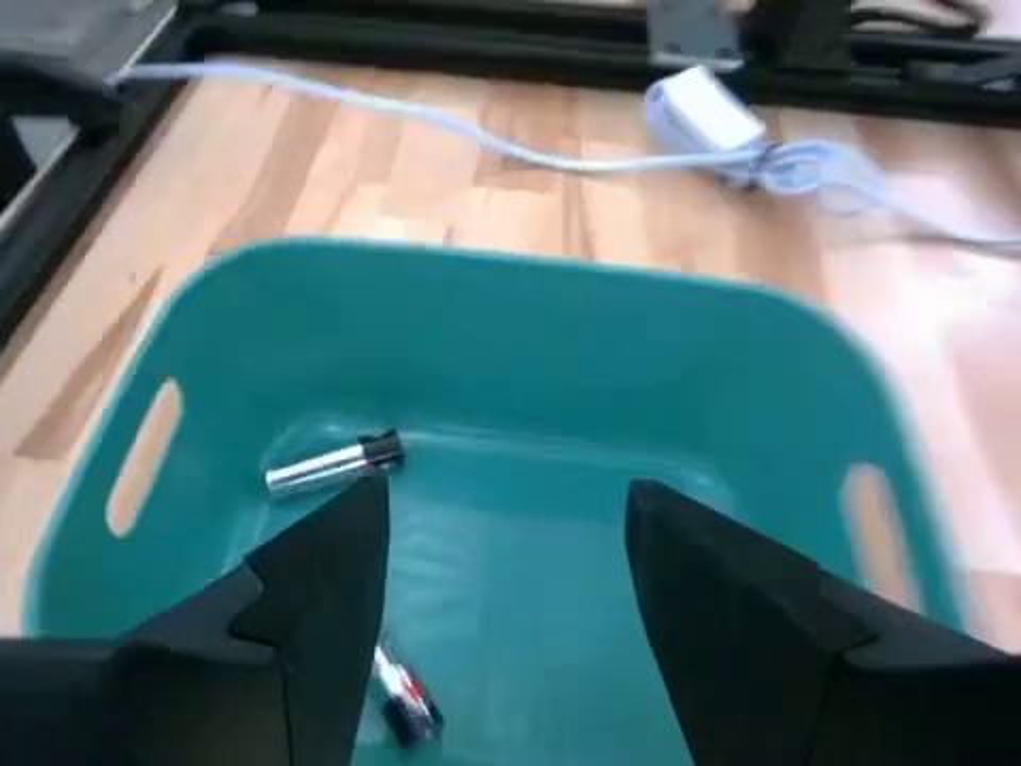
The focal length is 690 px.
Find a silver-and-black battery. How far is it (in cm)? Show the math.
Position in the image: (330, 469)
Endpoints: (268, 490), (400, 443)
Apparent size = sqrt((400 - 268)**2 + (490 - 443)**2) = 140 px
Physical size ~ 4.9 cm
Distance from the camera = focal length * physical size / apparent size = 690 * 4.9 / 140 = 24.2 cm
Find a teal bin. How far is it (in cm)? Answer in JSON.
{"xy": [566, 375], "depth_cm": 24.0}
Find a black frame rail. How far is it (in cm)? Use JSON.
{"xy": [1011, 84], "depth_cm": 38.9}
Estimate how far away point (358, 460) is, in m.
0.246
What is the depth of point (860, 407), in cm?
19.2
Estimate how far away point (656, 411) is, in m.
0.246
